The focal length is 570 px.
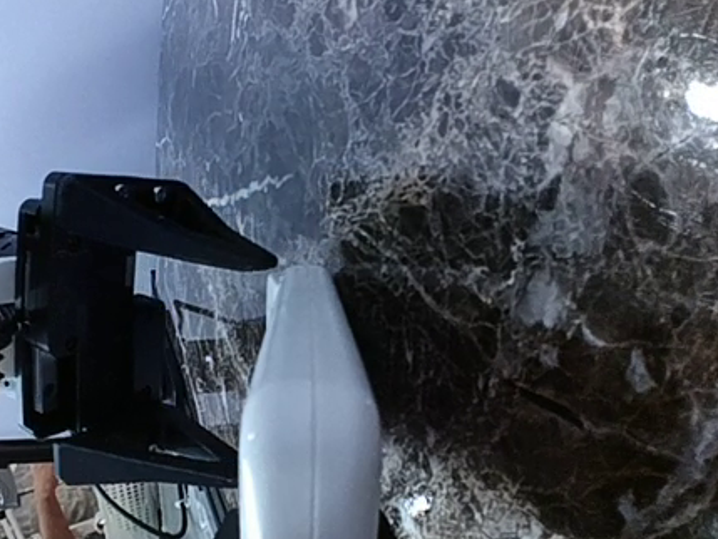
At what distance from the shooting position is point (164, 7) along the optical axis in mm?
623

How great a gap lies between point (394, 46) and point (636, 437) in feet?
0.361

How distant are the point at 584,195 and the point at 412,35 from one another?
67mm

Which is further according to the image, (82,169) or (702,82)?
(82,169)

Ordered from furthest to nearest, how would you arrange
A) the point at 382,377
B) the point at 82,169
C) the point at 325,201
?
the point at 82,169 → the point at 325,201 → the point at 382,377

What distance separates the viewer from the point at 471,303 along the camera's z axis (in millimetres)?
120

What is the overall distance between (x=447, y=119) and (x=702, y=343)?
74mm

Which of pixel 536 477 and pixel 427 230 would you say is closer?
pixel 536 477

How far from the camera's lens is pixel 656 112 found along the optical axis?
7.5cm

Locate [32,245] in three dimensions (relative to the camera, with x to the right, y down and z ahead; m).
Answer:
(-0.122, -0.008, 0.191)

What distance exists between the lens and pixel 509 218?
0.107 metres

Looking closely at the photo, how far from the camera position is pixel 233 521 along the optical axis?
0.086 metres

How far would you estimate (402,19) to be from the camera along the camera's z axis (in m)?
0.136

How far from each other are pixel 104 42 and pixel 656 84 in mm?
732

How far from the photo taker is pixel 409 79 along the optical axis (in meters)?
0.136

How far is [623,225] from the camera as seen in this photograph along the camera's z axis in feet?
0.271

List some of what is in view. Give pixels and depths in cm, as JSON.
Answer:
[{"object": "remote", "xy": [308, 442], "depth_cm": 6.2}]

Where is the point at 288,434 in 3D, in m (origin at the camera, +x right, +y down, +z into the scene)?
(-0.008, 0.018, 0.062)
